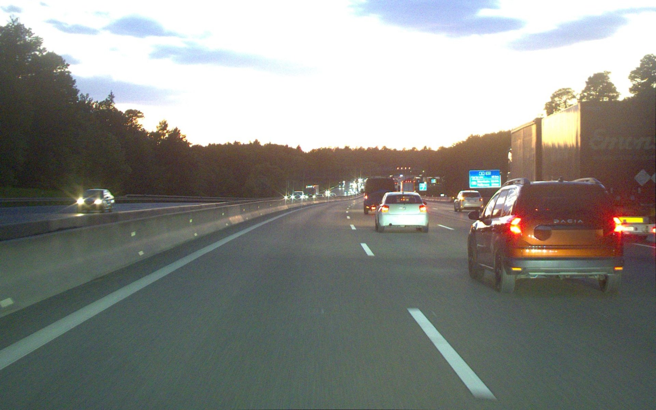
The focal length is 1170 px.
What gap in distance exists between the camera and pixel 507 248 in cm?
1476

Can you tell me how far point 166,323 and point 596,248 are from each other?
5494mm

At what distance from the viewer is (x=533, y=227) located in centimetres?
1522

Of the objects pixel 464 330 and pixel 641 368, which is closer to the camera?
pixel 641 368

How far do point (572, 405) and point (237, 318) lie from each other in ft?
19.8

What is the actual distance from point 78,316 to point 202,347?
3.16m

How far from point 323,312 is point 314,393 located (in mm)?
5666

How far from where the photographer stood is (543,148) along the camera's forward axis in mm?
42602

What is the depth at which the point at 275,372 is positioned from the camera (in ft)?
32.2

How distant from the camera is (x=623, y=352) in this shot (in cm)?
1109

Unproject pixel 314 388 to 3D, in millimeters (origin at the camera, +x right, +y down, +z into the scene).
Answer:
(-86, 1430, 9000)

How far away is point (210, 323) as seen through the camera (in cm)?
1328

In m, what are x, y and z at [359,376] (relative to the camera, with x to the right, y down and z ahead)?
(0.27, 1.43, 9.58)

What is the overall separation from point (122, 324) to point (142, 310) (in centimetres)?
136

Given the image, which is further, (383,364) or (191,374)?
(383,364)

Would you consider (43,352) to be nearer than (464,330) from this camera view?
Yes

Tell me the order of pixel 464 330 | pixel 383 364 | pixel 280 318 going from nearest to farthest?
1. pixel 383 364
2. pixel 464 330
3. pixel 280 318

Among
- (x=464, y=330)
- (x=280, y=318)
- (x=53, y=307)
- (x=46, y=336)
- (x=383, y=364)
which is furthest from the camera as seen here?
(x=53, y=307)

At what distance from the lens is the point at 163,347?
1123 cm

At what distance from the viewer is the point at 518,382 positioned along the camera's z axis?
936 centimetres

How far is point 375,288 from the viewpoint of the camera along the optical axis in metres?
18.1

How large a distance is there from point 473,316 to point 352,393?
562 cm

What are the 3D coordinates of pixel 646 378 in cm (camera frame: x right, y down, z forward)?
(261, 144, 952)
